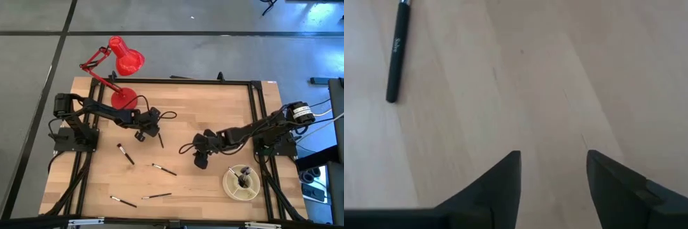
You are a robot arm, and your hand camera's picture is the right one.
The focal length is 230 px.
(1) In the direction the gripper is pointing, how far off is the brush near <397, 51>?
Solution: 97 millimeters along the approach axis.
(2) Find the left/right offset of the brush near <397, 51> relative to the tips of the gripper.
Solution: 123 millimeters to the left, more or less.
